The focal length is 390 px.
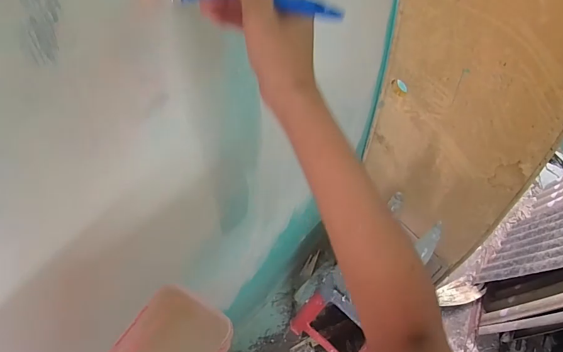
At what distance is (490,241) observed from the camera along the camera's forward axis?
1.679m

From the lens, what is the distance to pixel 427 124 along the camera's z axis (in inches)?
42.13

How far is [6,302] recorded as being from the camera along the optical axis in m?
0.344

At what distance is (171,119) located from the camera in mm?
469

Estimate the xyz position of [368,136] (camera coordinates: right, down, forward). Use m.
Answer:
(0.302, -0.139, 1.305)

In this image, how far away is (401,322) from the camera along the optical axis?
1.013 ft

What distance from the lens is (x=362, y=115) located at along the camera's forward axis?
1198 mm

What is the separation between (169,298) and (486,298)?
62.84 inches

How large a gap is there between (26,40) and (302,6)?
22.9cm

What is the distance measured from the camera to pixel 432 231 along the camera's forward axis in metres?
0.908

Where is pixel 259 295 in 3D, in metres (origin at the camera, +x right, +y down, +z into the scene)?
(-0.075, 0.441, 1.402)

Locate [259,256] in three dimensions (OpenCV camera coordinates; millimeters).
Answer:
(-57, 218, 1041)

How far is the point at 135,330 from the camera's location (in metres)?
0.407

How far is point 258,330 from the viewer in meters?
1.373
